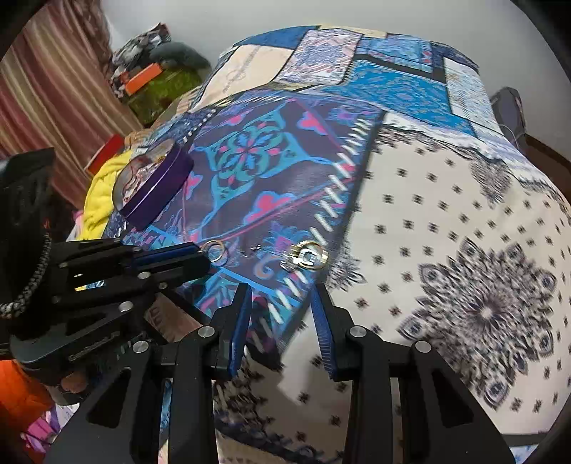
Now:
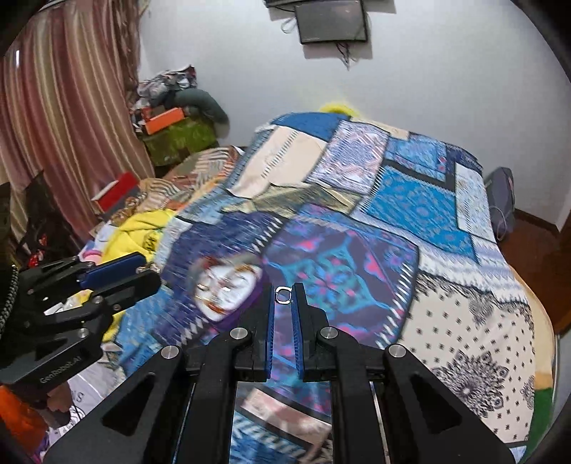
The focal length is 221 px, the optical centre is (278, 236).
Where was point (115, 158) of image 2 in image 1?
[103, 128]
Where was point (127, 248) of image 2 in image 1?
[101, 192]
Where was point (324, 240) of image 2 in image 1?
[253, 110]
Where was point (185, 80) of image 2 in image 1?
[157, 38]
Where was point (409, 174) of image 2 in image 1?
[387, 66]
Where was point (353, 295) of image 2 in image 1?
[278, 153]
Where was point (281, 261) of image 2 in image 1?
[206, 143]
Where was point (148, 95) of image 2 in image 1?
[123, 61]
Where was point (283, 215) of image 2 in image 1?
[221, 105]
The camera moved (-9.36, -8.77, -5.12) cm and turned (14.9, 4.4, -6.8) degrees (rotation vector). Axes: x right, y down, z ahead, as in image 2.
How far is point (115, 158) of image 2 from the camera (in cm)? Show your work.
Same point in image 1: (103, 128)
Lens distortion: too large to triangulate
Depth ≈ 133.7 cm
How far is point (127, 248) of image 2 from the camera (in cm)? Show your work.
Same point in image 1: (101, 192)
Lens distortion: too large to triangulate
Depth ≈ 45.7 cm
